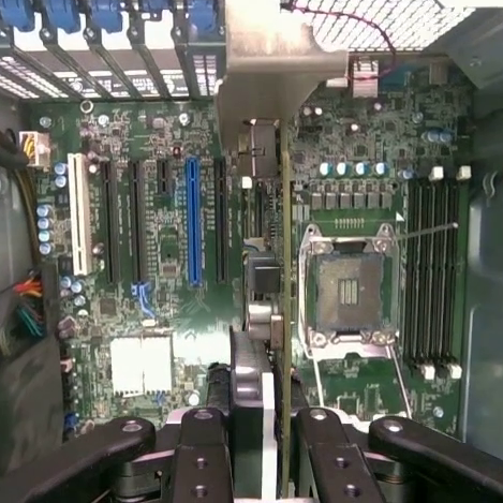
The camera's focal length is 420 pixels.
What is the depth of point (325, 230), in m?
0.315
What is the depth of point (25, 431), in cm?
24.6
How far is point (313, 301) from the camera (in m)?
0.320
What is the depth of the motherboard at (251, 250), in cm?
31.2
